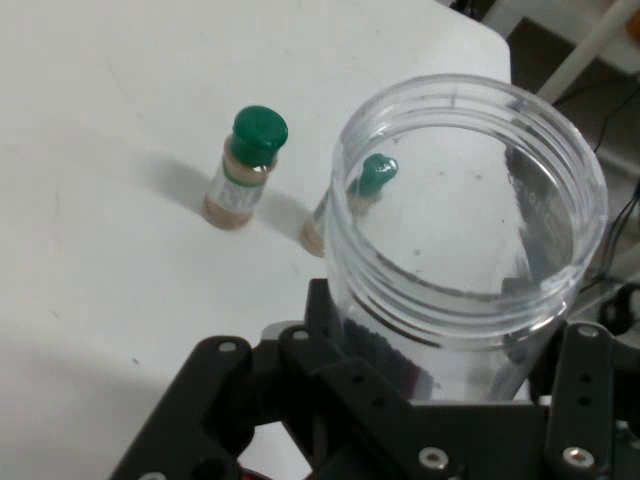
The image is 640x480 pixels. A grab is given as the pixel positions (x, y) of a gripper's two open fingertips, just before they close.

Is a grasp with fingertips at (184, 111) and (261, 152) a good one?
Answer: No

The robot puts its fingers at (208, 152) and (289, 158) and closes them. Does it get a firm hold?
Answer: Yes

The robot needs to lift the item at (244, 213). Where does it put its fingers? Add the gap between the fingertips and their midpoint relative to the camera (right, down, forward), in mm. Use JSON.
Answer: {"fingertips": [[211, 135], [289, 172]], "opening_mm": 59, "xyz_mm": [-49, -59, 420]}

